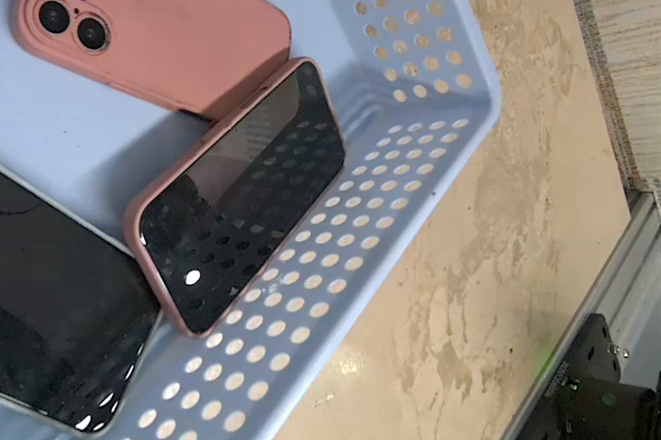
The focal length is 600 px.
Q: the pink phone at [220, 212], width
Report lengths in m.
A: 0.067 metres.
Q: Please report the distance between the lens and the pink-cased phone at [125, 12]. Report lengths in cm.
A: 27.5 centimetres.
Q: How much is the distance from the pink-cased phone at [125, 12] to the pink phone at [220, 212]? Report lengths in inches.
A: 3.9 inches.
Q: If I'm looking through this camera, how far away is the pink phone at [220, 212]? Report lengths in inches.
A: 11.3 inches.
